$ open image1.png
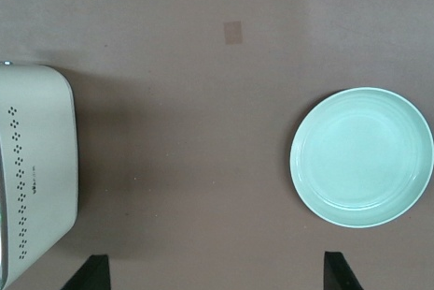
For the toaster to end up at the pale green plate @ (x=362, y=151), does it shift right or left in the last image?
Right
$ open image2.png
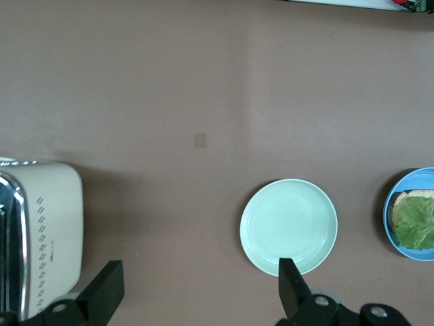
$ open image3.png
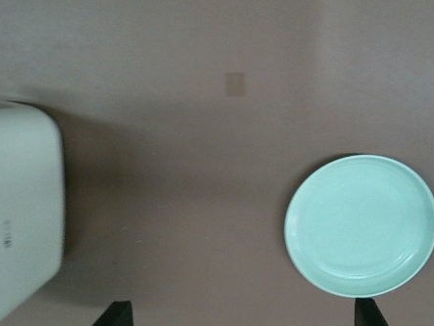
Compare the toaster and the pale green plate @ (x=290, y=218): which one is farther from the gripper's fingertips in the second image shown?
The pale green plate
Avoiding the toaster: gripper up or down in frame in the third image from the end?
Down
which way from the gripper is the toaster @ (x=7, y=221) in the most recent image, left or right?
Left
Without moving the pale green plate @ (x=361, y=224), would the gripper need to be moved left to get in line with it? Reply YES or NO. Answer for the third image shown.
NO
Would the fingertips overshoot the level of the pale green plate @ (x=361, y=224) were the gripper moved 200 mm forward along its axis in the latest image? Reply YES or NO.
NO
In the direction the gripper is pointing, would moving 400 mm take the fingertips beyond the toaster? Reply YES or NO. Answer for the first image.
YES
